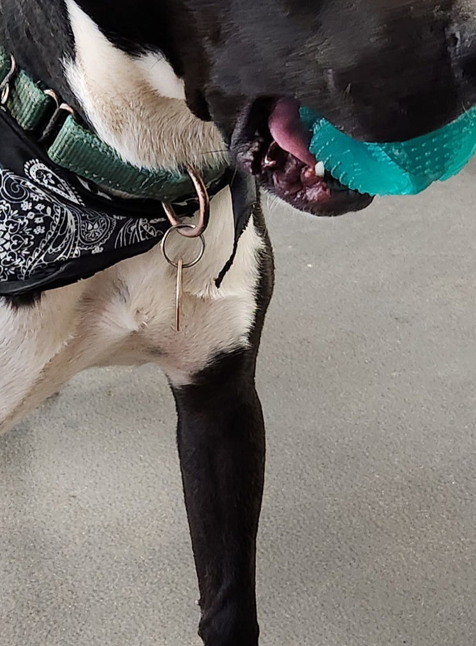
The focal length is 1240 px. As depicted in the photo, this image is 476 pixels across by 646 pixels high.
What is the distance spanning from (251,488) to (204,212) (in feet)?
1.22

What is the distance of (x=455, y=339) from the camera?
84.3 inches

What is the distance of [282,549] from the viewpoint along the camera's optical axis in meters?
1.72

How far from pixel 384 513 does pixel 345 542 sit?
0.27 ft

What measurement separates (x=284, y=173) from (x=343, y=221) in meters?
1.58

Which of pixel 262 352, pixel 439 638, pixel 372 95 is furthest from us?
pixel 262 352

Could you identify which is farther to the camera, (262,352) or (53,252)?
(262,352)

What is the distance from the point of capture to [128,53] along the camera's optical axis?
95 cm

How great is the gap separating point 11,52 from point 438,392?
1163 mm

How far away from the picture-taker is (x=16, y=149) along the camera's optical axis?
3.50 feet

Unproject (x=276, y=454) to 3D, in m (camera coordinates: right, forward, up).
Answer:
(0.06, 1.89, -0.20)

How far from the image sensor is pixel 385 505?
1.79m

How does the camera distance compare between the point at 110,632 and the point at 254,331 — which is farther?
the point at 110,632

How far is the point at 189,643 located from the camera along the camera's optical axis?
1.58 metres

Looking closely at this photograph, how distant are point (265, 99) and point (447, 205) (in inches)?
66.8

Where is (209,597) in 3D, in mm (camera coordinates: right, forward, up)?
(-32, 1403, -304)

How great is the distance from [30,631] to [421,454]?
0.64m

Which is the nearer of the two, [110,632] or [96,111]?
[96,111]

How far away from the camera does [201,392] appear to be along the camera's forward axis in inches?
50.5

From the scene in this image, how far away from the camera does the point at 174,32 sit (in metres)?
0.91

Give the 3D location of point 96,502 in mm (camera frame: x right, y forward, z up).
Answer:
(-204, 1801, -257)

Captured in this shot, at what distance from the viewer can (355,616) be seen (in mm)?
1621

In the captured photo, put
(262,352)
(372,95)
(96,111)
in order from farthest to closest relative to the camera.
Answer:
(262,352) → (96,111) → (372,95)
